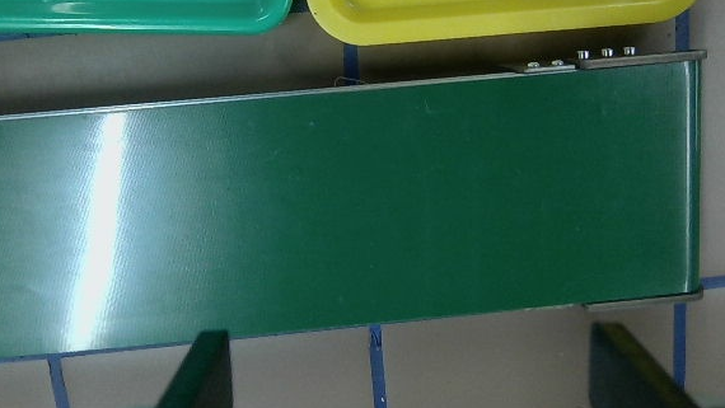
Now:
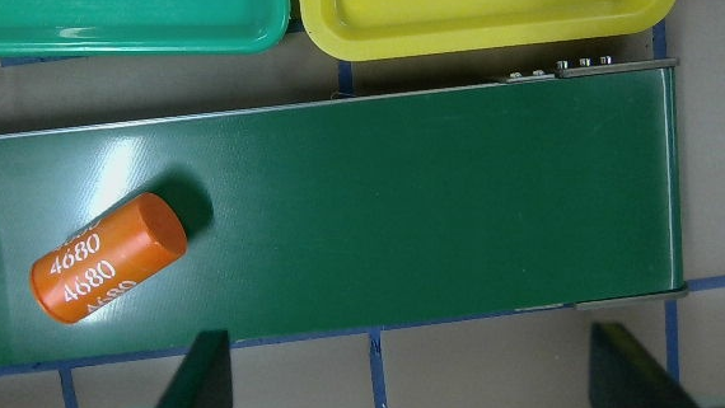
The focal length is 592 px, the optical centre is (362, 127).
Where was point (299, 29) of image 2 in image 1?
[303, 10]
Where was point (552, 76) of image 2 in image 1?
[572, 67]
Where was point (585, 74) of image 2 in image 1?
[607, 66]
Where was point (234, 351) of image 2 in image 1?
[232, 344]
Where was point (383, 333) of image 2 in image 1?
[384, 327]
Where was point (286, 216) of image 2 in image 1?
[287, 209]
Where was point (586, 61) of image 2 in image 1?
[609, 52]
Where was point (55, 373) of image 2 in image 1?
[44, 362]
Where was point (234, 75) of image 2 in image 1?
[233, 57]
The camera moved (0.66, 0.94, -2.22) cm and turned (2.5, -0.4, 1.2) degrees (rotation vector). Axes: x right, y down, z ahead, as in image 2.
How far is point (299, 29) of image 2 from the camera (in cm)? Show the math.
In image 1: (303, 10)
Lens distortion: small
Corrected for the turn = (303, 10) rotated by (-2.5, 0.4, -1.2) degrees = (305, 38)
Shift in y = 38 - 29 = 9 px, too small to triangulate
Depth: about 43.4 cm
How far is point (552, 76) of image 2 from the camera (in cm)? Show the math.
In image 1: (572, 67)
Lens distortion: small
Corrected for the turn = (572, 67) rotated by (-2.5, 0.4, -1.2) degrees = (575, 88)
Shift in x = 575 - 552 = 23 px
Pixels from centre = 575 - 362 = 213 px
Depth = (focal length * move right - pixels from centre * move ahead) / shift = (592 * 0.66 - 213 * (-2.22)) / 23 = (390.72 - (-472.86)) / 23 = 863.58 / 23 = 37.5 cm
